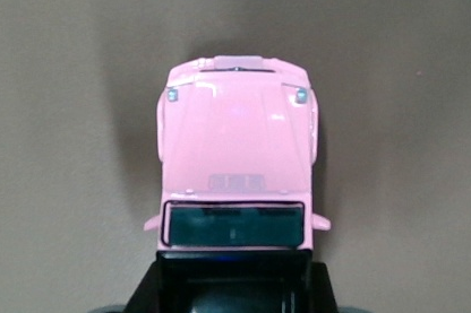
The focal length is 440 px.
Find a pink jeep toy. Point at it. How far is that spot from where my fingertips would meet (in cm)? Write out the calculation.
Where the fingertips would meet: at (241, 286), depth ≈ 16.4 cm
Pink jeep toy: at (236, 114), depth ≈ 13.3 cm
Ahead = object depth - fingertip depth = 13.3 - 16.4 = -3.1 cm
Right of the fingertips ≈ 0.1 cm
Down from the fingertips ≈ -6.4 cm
Straight-line distance = sqrt(ahead^2 + right^2 + down^2) = sqrt((-3.1)^2 + 0.1^2 + (-6.4)^2) = 7.1 cm
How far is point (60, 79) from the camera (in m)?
0.164
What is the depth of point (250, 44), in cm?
16.3
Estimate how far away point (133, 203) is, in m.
0.175
